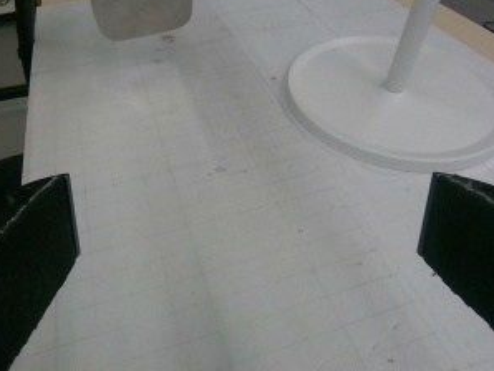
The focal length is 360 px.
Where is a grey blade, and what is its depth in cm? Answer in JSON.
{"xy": [141, 2], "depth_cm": 32.7}
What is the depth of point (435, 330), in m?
0.21
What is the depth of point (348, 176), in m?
0.29
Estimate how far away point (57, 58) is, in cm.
43.4
